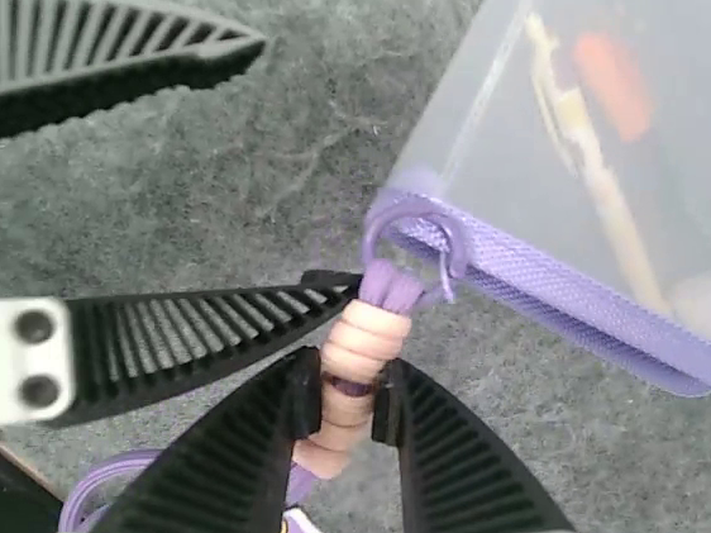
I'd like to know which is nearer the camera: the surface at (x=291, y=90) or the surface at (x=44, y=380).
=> surface at (x=44, y=380)
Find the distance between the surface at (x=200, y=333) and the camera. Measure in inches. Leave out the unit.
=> 4.5
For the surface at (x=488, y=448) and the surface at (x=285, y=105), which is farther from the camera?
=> surface at (x=285, y=105)
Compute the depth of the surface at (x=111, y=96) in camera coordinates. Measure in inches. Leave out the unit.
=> 4.8
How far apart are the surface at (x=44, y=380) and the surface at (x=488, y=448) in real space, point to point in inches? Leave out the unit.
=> 3.0
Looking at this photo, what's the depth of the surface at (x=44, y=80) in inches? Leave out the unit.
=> 4.2
